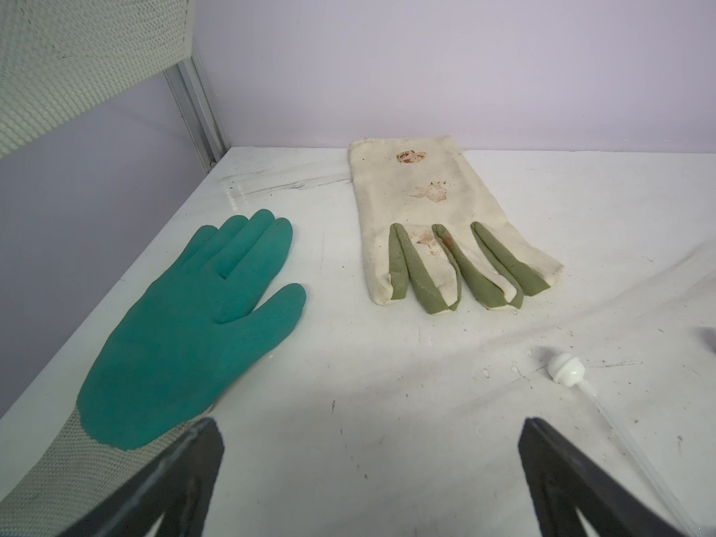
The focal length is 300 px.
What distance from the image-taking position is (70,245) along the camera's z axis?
0.863 ft

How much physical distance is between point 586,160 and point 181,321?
17.14 inches

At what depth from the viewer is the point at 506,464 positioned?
0.509ft

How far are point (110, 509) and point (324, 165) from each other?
349mm

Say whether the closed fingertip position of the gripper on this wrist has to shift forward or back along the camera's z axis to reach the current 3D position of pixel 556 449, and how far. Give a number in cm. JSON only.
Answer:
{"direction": "back", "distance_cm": 2.0}

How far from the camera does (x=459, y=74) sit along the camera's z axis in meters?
0.351

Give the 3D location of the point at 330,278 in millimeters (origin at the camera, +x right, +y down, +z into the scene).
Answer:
(-22, 7, 251)

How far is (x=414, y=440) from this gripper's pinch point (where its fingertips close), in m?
0.086

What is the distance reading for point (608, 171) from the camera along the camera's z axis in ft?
1.053

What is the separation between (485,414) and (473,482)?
3.4cm

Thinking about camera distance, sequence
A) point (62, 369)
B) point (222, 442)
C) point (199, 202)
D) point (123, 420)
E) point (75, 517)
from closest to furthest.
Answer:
point (222, 442) < point (75, 517) < point (123, 420) < point (62, 369) < point (199, 202)

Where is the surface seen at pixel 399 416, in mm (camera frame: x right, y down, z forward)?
(25, 81, 176)

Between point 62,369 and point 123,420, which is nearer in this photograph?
point 123,420

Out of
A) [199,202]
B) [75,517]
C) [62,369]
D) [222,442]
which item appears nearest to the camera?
[222,442]

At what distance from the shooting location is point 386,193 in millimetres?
311

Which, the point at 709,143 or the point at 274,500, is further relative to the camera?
the point at 709,143

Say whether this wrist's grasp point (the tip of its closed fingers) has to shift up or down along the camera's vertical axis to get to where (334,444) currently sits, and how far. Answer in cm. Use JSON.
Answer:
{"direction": "down", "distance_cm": 4.2}

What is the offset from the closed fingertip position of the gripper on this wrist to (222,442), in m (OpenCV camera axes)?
(-0.049, 0.003, 0.004)

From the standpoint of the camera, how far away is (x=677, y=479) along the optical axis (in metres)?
0.143

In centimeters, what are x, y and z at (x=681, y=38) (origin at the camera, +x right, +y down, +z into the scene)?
(34.2, -22.7, 29.5)

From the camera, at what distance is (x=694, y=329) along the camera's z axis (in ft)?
0.632

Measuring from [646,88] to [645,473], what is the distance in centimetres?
39.4

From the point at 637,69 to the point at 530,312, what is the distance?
32.2cm

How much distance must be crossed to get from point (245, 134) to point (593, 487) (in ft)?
1.633

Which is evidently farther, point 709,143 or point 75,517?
point 709,143

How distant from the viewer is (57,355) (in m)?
0.227

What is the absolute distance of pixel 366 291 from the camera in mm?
238
